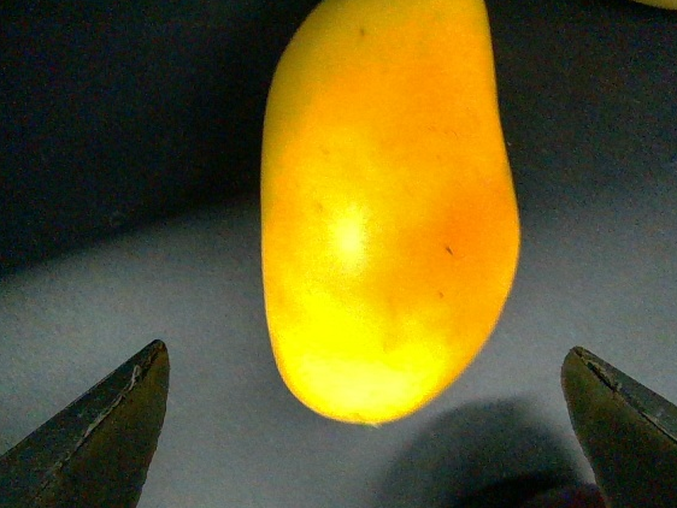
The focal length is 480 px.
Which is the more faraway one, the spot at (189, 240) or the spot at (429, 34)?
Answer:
spot at (189, 240)
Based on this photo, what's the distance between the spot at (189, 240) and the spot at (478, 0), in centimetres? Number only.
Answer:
10.5
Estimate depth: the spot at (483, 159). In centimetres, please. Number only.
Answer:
10.6
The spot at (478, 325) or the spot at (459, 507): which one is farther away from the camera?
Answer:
spot at (459, 507)
